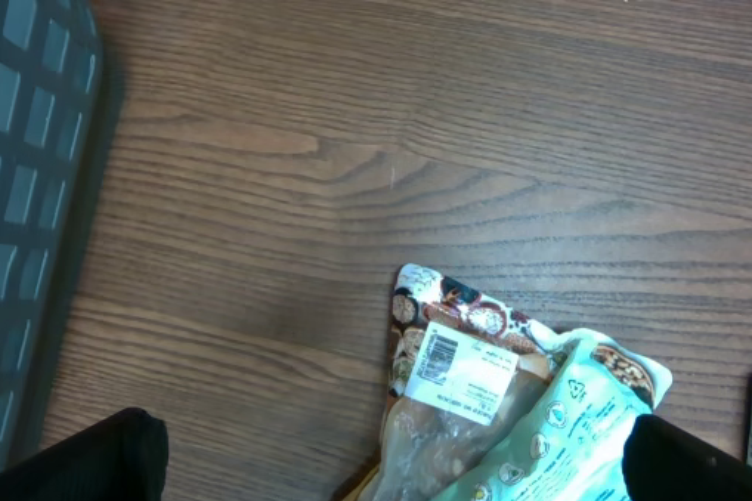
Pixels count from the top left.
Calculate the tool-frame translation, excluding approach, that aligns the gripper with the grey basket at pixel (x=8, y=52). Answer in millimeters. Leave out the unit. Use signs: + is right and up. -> -152, 66
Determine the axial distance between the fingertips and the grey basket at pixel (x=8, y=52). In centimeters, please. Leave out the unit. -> 13.6
